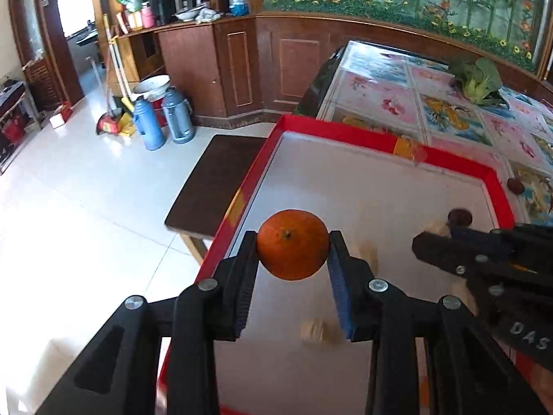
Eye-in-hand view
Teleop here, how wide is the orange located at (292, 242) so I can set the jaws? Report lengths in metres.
0.031 meters

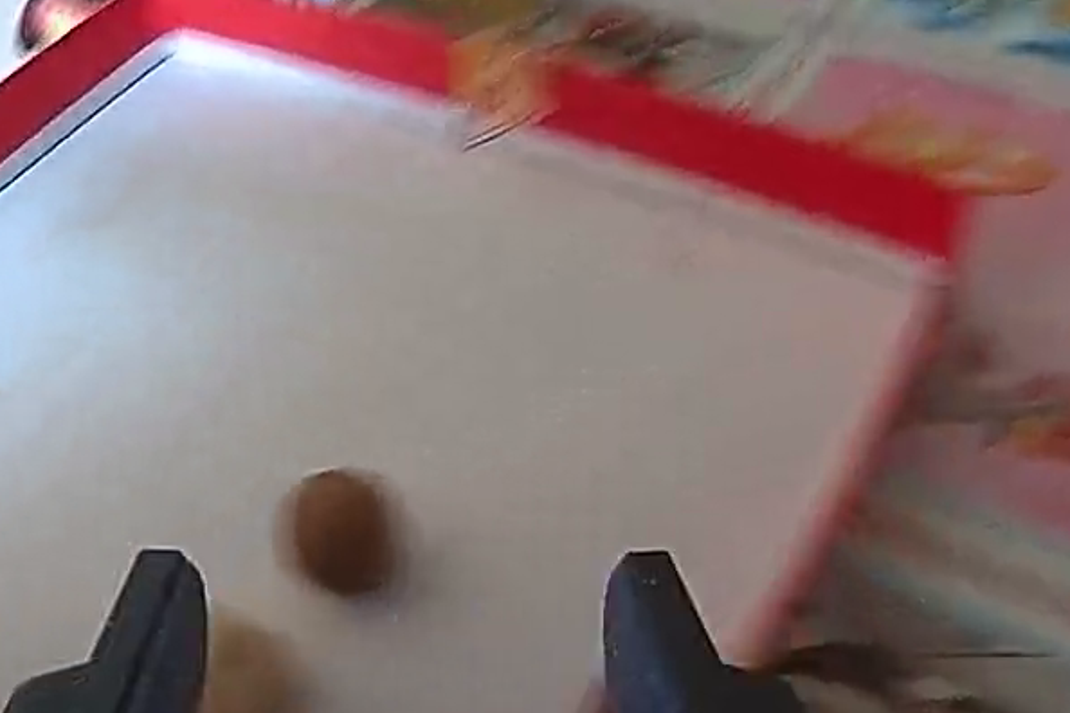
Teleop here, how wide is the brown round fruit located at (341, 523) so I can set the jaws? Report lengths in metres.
0.020 meters

